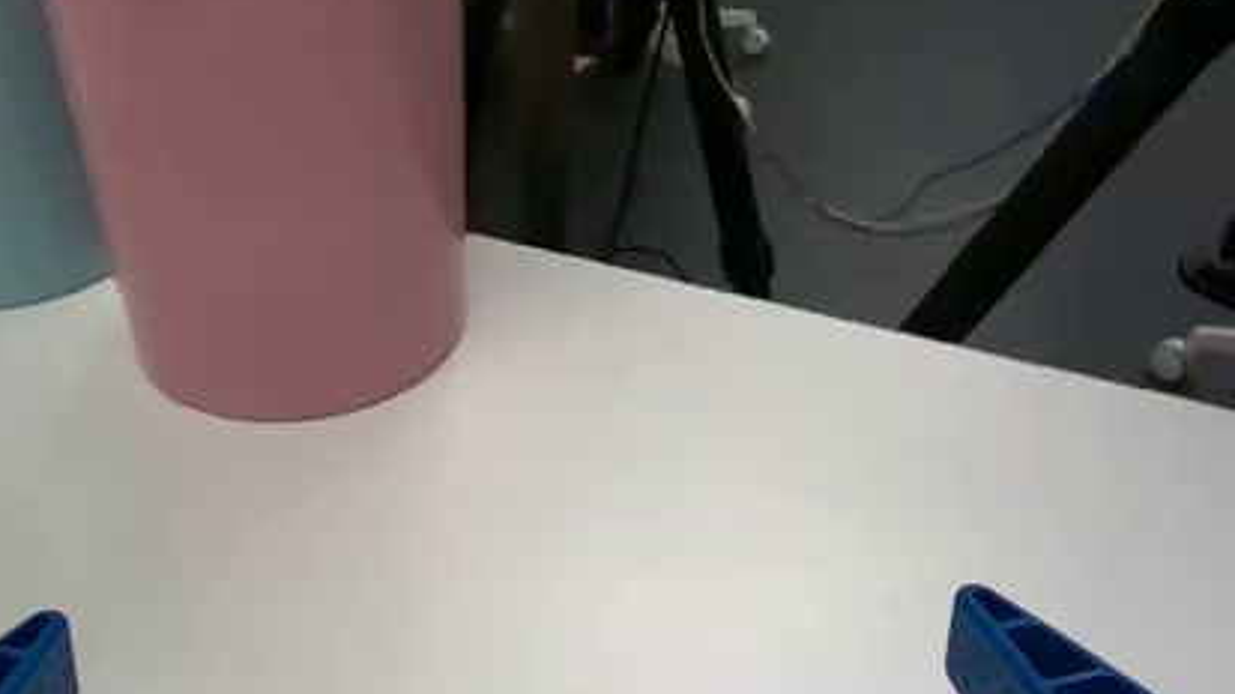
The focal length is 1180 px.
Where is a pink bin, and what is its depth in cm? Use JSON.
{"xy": [261, 31], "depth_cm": 38.0}
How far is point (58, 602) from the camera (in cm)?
40.1
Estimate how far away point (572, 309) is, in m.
0.541
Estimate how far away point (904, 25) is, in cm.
294.7
